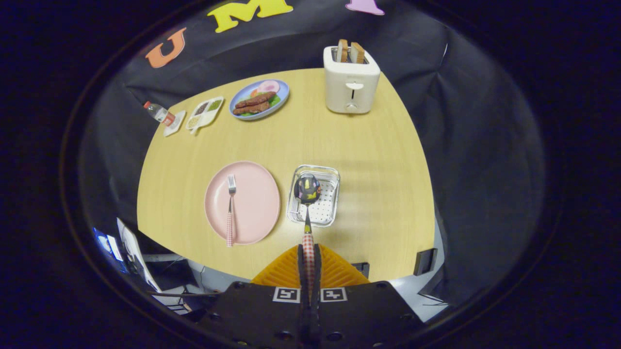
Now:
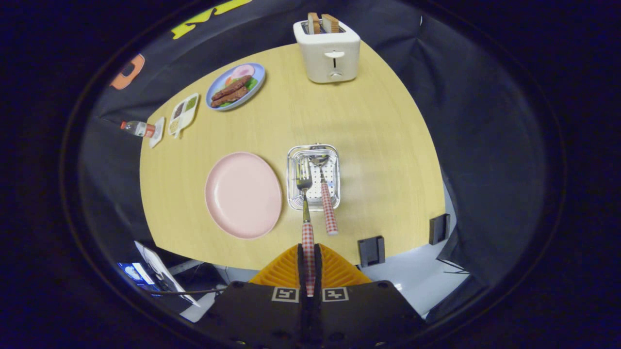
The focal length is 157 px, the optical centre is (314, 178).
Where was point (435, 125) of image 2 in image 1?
[438, 165]
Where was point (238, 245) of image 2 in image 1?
[223, 249]
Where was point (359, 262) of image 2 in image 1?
hidden
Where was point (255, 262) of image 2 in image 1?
[237, 268]
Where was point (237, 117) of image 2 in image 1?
[255, 129]
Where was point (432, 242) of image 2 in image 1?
[416, 273]
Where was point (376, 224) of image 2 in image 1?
[364, 250]
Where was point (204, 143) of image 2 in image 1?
[218, 146]
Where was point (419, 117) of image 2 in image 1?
[422, 154]
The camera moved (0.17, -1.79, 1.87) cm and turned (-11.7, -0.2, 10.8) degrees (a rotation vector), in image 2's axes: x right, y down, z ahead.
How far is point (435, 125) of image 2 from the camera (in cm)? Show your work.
In image 1: (438, 165)
Lens distortion: too large to triangulate
Depth ≈ 65.5 cm
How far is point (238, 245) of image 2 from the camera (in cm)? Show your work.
In image 1: (223, 249)
Lens distortion: too large to triangulate
Depth ≈ 31.6 cm
